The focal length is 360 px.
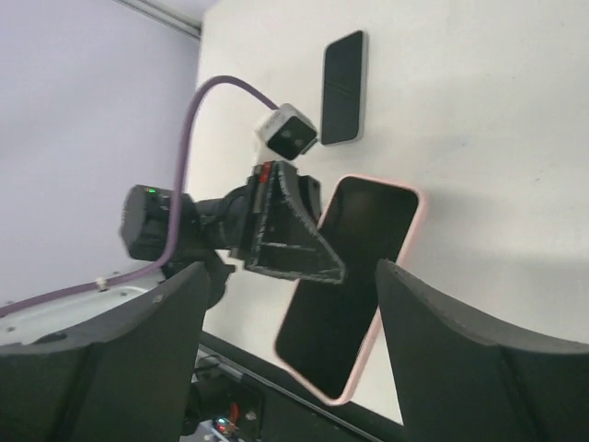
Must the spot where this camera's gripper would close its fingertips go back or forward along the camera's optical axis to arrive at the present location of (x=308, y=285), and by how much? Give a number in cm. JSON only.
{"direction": "forward", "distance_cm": 14.1}

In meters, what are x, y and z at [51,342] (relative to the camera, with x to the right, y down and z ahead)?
(-0.049, 0.023, 0.071)

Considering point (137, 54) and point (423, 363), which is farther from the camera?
point (137, 54)

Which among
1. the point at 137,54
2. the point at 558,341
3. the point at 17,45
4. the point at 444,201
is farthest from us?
the point at 137,54

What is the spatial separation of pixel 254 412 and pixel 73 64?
741mm

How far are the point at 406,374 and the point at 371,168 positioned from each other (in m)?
0.358

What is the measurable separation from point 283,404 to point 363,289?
338 mm

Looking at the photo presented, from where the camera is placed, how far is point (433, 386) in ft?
0.286

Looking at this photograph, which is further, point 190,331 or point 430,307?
point 190,331

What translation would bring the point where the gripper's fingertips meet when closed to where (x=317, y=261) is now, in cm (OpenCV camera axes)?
(1.8, 0.9, 12.7)

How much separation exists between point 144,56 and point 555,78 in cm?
80.4

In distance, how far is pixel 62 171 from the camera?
710 mm

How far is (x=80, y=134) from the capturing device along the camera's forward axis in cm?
73.0

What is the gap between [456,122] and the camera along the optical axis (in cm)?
36.9

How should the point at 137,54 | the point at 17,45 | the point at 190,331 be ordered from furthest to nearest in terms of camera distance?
1. the point at 137,54
2. the point at 17,45
3. the point at 190,331

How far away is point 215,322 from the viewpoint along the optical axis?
2.207ft

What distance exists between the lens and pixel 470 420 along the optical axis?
2.77 inches

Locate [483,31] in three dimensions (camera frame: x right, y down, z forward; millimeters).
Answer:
(190, -196, 359)

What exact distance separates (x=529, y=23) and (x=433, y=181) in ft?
0.543

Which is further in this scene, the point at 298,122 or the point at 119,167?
the point at 119,167

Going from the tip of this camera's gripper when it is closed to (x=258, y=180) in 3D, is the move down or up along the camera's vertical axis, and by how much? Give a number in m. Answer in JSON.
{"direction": "up", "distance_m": 0.058}

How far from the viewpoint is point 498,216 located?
1.093 ft

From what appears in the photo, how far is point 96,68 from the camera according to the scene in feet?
2.444

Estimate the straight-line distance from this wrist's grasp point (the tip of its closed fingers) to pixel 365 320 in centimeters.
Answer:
12.0

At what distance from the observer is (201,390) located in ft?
1.832

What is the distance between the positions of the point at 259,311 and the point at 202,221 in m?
0.260

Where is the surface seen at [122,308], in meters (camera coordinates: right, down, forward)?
(-0.046, 0.022, 0.096)
